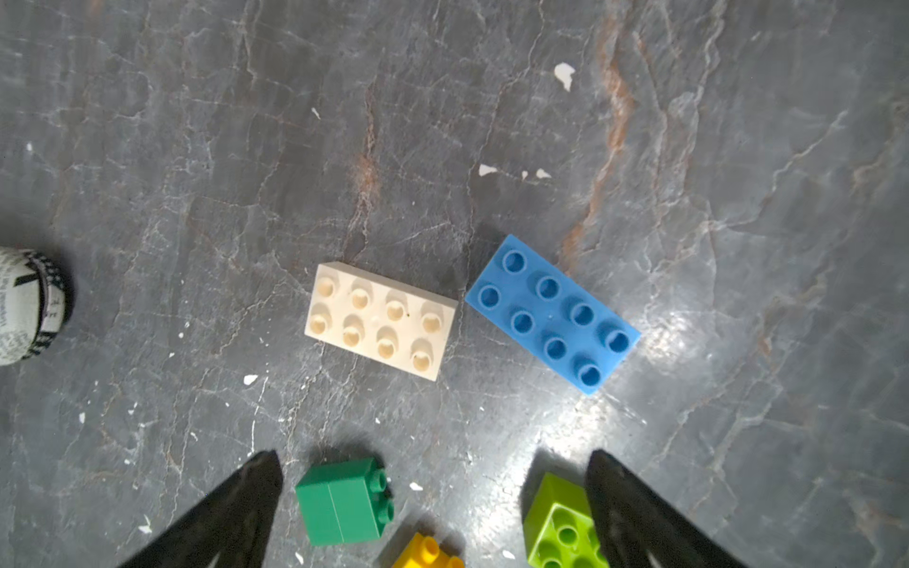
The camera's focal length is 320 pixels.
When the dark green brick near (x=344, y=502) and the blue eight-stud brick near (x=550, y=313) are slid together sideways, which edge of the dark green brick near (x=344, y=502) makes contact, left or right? right
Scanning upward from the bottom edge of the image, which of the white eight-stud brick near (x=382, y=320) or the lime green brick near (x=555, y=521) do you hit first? the lime green brick
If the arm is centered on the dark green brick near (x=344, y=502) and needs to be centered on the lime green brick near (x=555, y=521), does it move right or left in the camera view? right
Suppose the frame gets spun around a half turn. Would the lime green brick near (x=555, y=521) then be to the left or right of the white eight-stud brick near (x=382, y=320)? left
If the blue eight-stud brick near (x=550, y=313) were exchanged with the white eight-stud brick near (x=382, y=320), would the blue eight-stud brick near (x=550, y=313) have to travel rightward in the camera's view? no
